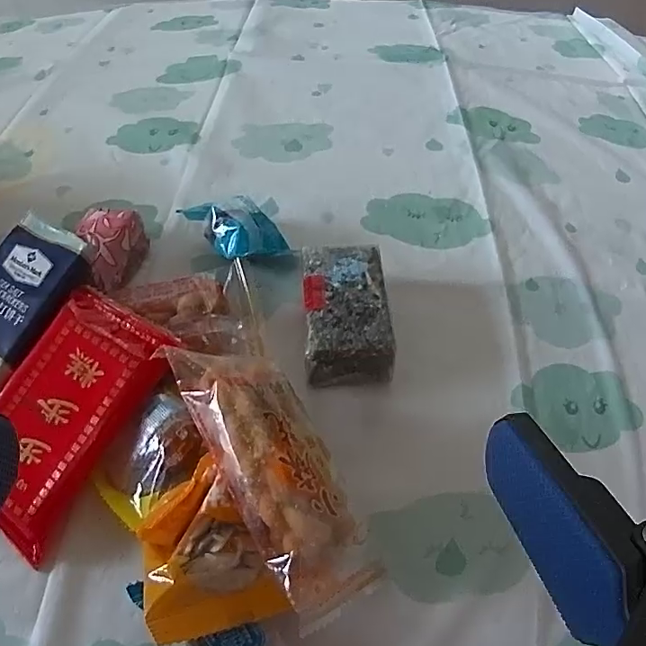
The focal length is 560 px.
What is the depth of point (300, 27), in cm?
49.7
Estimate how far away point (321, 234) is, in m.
0.30
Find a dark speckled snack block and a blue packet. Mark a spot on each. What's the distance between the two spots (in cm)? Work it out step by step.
Dark speckled snack block: pixel (345, 299), depth ≈ 22.9 cm
Blue packet: pixel (240, 230), depth ≈ 26.4 cm
Difference across the image ≈ 5.4 cm
Depth difference = 26.4 - 22.9 = 3.5 cm
Total distance = sqrt(difference across the image^2 + depth difference^2) = sqrt(5.4^2 + 3.5^2) = 6.4 cm
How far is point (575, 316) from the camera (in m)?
0.24
